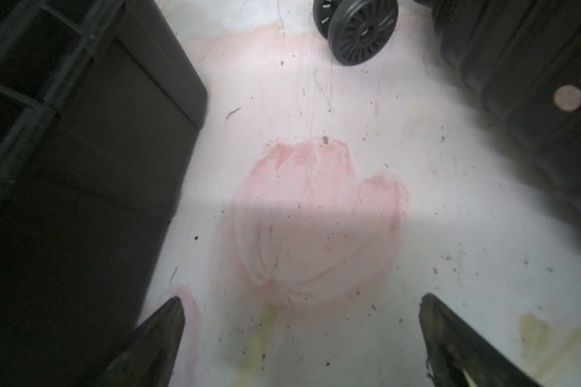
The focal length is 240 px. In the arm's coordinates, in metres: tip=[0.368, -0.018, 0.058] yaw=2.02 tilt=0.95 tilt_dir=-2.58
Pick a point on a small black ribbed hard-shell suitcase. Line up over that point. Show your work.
Small black ribbed hard-shell suitcase: pixel (557, 114)
Where the gripper would land: (316, 309)
Error right in the picture ≈ 0.116 m
Error up in the picture ≈ 0.072 m
Picture right, in the arm's axes = (cos(yaw), sin(yaw)) = (cos(2.02), sin(2.02)) = (-0.434, 0.901)
Picture up, in the arm's axes = (-sin(yaw), cos(yaw)) = (-0.901, -0.434)
Move = error right × picture right + error up × picture up = 0.116 × (-0.434, 0.901) + 0.072 × (-0.901, -0.434) = (-0.115, 0.073) m
New position = tip + move = (0.368, -0.018) + (-0.115, 0.073) = (0.253, 0.055) m
Distance to move = √((-0.115)² + 0.073²) = 0.136 m
Already lined up (within 0.02 m)? 0.136 ≥ 0.02, so no
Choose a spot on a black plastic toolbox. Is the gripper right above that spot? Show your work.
Black plastic toolbox: pixel (76, 151)
Where the gripper would land: (316, 309)
Error right in the picture ≈ -0.093 m
Error up in the picture ≈ 0.057 m
Picture right, in the arm's axes = (cos(yaw), sin(yaw)) = (cos(2.02), sin(2.02)) = (-0.434, 0.901)
Picture up, in the arm's axes = (-sin(yaw), cos(yaw)) = (-0.901, -0.434)
Move = error right × picture right + error up × picture up = -0.093 × (-0.434, 0.901) + 0.057 × (-0.901, -0.434) = (-0.011, -0.109) m
New position = tip + move = (0.368, -0.018) + (-0.011, -0.109) = (0.357, -0.127) m
Distance to move = √((-0.011)² + (-0.109)²) = 0.110 m
Lined up (within 0.02 m)? 0.110 ≥ 0.02, so no
